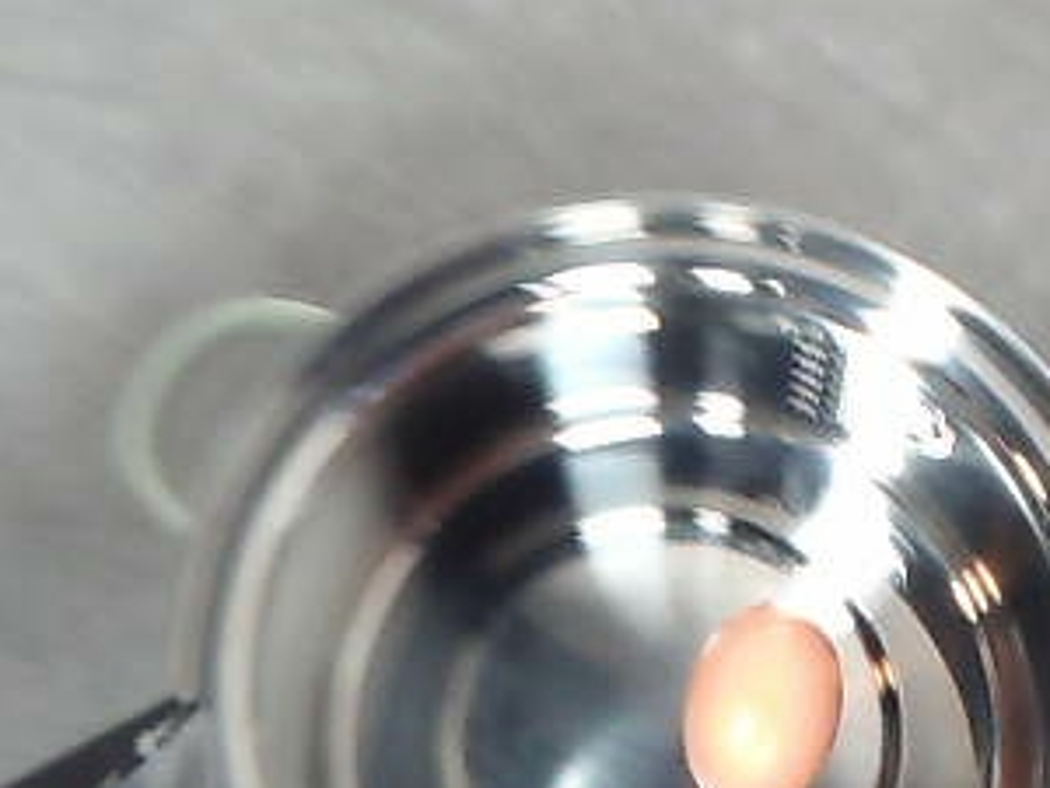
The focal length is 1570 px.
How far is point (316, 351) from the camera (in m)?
0.389
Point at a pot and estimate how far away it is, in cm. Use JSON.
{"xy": [299, 758], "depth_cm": 38.1}
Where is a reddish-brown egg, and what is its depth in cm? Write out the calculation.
Location: (768, 712)
Edge pixels: (684, 723), (838, 723)
Span in pixels = 838 - 684 = 154 px
True span: about 4.0 cm
Distance from the camera = focal length * true span / span in pixels = 1570 * 4.0 / 154 = 40.8 cm
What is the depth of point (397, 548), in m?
0.414
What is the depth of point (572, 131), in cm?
57.9
